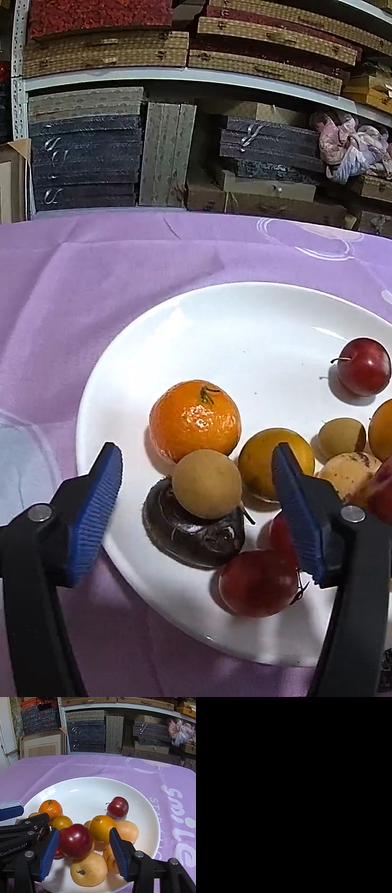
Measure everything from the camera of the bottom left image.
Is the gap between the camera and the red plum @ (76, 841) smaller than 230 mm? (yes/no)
yes
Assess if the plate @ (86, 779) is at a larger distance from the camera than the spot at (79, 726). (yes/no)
no
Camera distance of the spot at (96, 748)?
Roughly 119.9 cm.
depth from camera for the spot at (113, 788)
Depth: 27.8 cm.
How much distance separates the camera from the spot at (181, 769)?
Looks like 44.0 cm.
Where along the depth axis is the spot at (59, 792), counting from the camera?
Around 27.3 cm.
